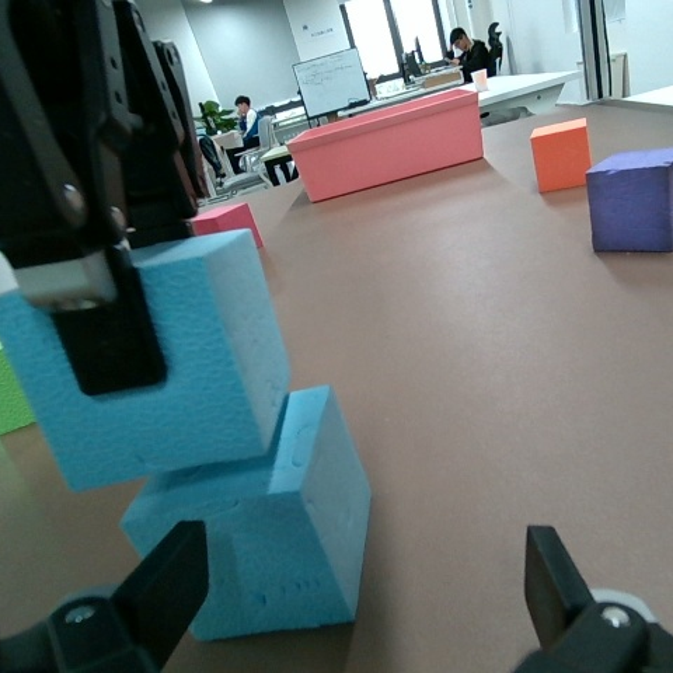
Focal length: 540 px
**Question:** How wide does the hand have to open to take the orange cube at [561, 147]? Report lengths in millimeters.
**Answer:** 58

